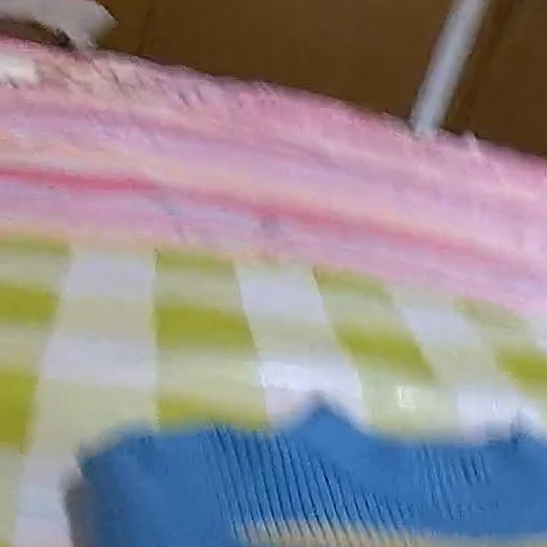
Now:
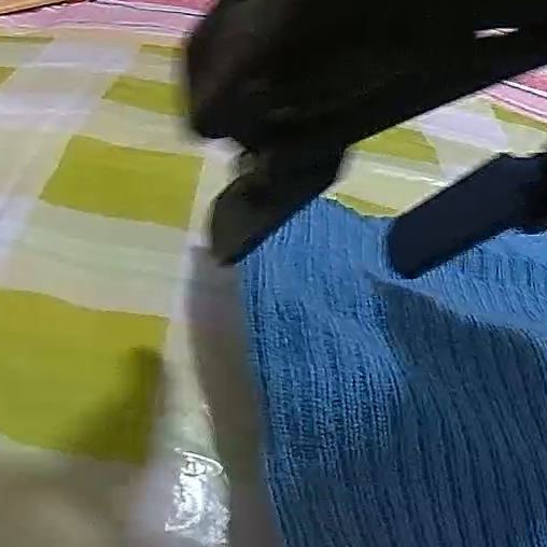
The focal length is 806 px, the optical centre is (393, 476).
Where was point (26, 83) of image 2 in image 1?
out of view
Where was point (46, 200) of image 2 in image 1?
out of view
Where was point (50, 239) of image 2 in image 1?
out of view
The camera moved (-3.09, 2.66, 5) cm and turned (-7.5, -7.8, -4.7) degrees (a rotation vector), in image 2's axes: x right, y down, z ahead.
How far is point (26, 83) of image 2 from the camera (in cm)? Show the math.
In image 1: out of view, so can't triangulate
Depth by eye: about 33.2 cm
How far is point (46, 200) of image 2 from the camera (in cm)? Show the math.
In image 1: out of view, so can't triangulate
Depth by eye: about 25.5 cm
